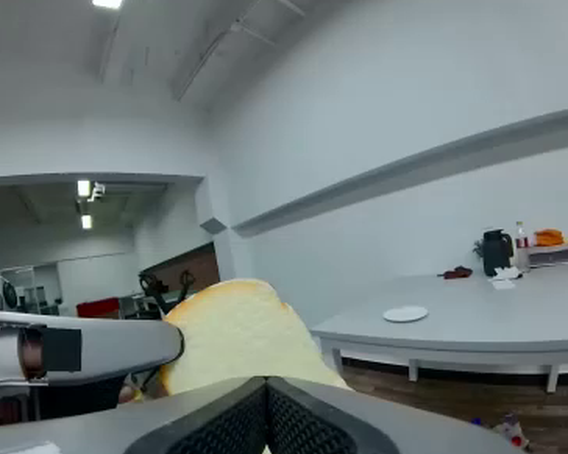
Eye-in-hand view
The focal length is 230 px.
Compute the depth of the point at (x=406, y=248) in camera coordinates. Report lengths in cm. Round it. 141 centimetres.
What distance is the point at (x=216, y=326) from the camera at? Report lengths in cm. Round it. 15 centimetres.
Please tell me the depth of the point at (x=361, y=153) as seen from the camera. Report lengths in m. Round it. 1.47 metres.
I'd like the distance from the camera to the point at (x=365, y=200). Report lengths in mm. 1600 millimetres.
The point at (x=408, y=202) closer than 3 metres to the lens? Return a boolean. True
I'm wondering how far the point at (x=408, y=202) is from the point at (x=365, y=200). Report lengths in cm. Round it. 29 centimetres.
